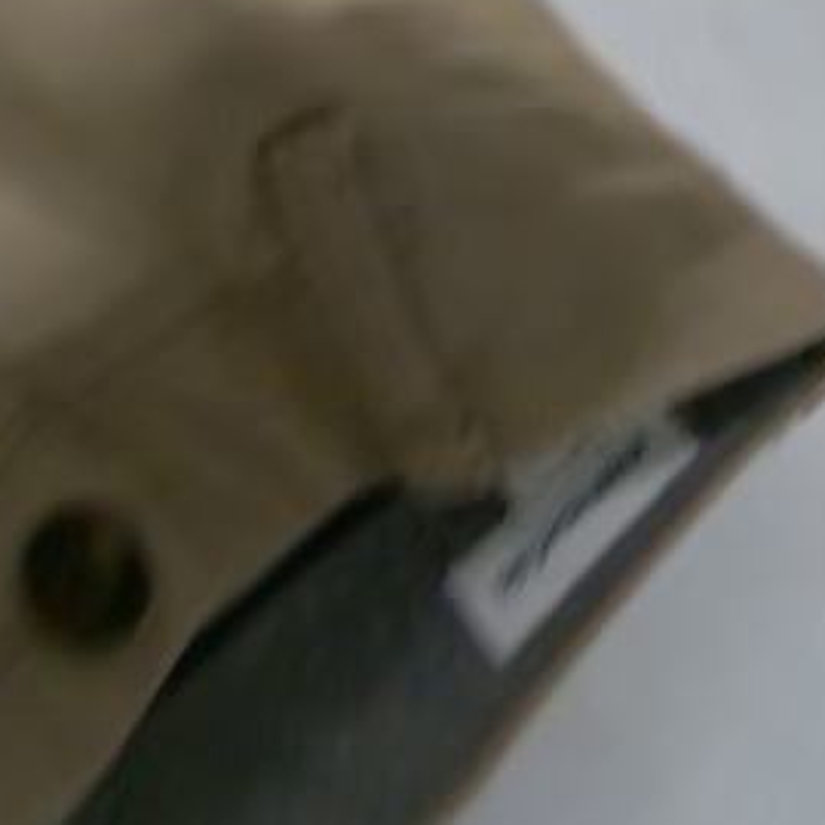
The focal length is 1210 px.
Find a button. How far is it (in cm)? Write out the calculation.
Pixel: (90, 571)
Opposite edges: (19, 578), (151, 578)
Apparent size = 151 - 19 = 132 px
Physical size: about 1.8 cm
Depth = focal length * physical size / apparent size = 1210 * 1.8 / 132 = 16.5 cm
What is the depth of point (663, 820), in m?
0.204
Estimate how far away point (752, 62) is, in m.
0.362
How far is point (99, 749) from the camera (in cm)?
16.0
